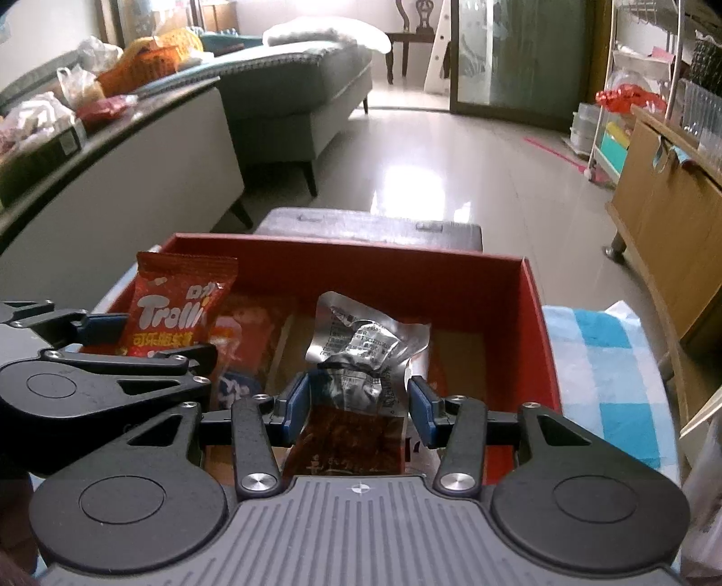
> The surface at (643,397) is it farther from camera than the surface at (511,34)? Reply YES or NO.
NO
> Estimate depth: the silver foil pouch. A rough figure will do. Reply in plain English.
I'd say 13 cm.
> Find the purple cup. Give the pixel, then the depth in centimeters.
I don't see the purple cup anywhere in the frame.
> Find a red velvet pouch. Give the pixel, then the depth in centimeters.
The camera can't see the red velvet pouch from here.
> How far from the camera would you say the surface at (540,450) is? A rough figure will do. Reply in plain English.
6 cm.
